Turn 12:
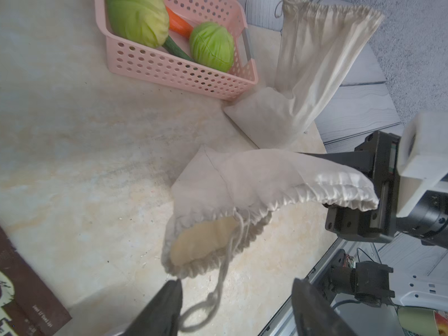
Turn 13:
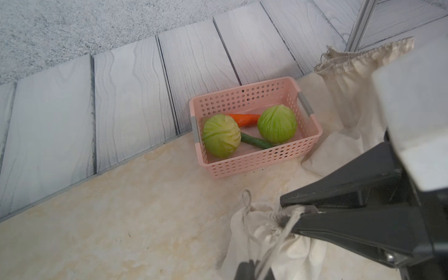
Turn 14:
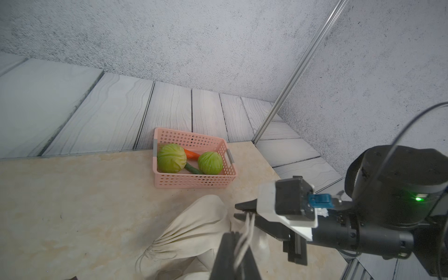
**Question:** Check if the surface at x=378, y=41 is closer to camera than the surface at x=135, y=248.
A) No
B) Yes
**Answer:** A)

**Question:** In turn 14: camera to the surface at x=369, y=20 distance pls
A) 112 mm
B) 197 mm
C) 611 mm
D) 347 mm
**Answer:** C)

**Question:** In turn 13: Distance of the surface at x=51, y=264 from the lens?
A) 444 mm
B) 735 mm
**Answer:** A)

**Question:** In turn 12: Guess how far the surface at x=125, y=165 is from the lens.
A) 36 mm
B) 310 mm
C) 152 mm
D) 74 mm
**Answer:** B)

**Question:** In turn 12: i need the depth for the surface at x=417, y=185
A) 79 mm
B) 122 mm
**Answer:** B)

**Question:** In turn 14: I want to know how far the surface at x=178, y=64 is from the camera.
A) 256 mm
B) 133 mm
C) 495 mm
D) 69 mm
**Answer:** C)

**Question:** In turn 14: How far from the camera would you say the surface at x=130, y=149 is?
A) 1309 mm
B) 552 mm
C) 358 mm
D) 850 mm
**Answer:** B)

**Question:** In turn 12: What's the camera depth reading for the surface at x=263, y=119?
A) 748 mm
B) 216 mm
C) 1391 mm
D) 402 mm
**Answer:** D)

